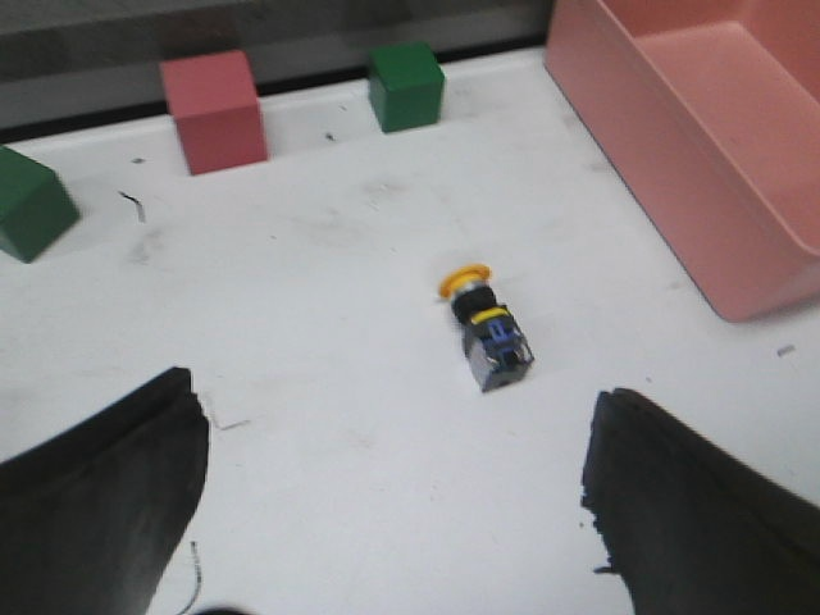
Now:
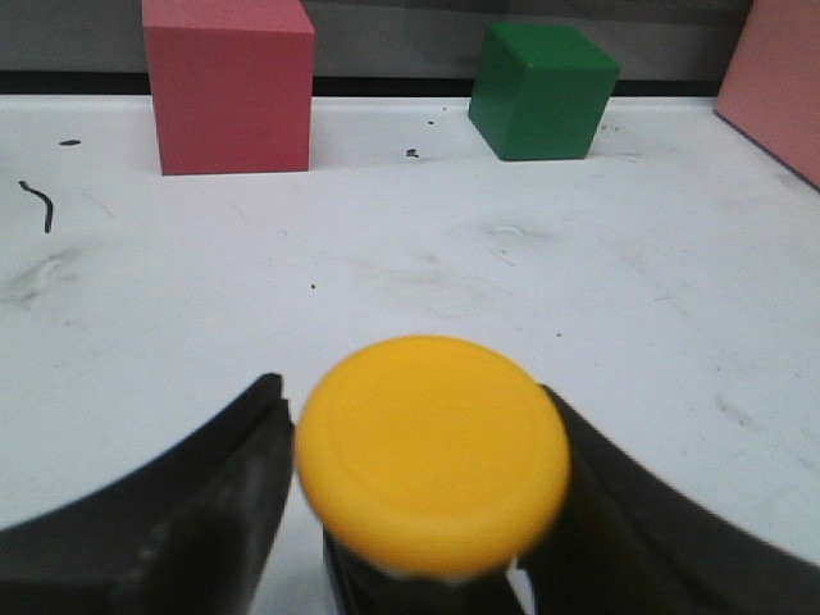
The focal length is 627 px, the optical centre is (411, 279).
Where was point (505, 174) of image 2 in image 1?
[384, 146]
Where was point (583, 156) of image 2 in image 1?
[437, 122]
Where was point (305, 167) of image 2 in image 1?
[266, 158]
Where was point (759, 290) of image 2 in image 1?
[514, 210]
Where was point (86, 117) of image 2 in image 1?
[141, 139]
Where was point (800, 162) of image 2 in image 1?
[578, 109]
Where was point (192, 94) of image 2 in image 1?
[199, 139]
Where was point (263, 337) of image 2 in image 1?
[251, 267]
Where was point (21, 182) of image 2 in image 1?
[119, 192]
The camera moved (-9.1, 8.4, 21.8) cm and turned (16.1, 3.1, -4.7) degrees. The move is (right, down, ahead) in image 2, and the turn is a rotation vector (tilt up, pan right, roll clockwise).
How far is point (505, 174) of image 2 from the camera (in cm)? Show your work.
Match in image 1: (384, 146)
Lens distortion: small
With the camera's turn undone = (384, 146) rotated by (-16.1, -3.1, 4.7) degrees = (354, 321)
Parallax in x = 354 - 505 = -151 px
Pixels from centre = 354 - 411 = -57 px
Depth = (focal length × move right - pixels from centre × move ahead) / parallax = (627 × (-9.1) - (-57) × 21.8) / (-151) = (-5705.7 - (-1242.6)) / (-151) = -4463.1 / (-151) = 29.6 cm
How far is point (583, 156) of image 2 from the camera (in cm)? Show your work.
Match in image 1: (437, 122)
Lens distortion: small
With the camera's turn undone = (437, 122) rotated by (-16.1, -3.1, 4.7) degrees = (408, 302)
Parallax in x = 408 - 583 = -175 px
Pixels from centre = 408 - 411 = -3 px
Depth = (focal length × move right - pixels from centre × move ahead) / parallax = (627 × (-9.1) - (-3) × 21.8) / (-175) = (-5705.7 - (-65.4)) / (-175) = -5640.3 / (-175) = 32.2 cm
